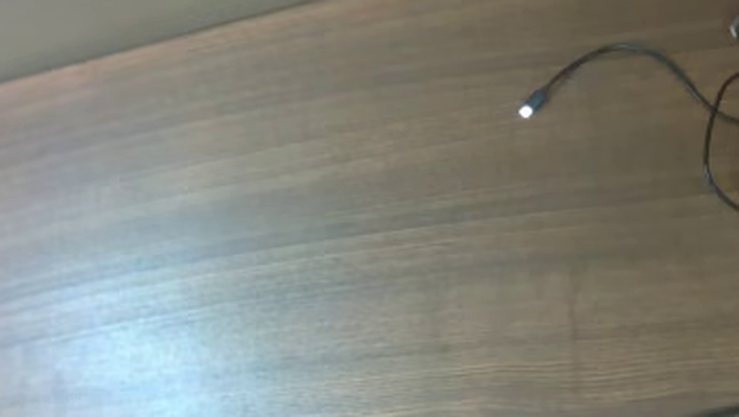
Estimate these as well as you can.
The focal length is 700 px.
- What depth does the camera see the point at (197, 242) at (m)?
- The point at (197, 242) sits about 0.625m away.
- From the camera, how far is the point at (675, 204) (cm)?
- That's 49.1cm.
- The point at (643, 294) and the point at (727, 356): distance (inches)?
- That's roughly 2.8in.
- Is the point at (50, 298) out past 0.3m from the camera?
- yes
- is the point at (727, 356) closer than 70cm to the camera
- yes
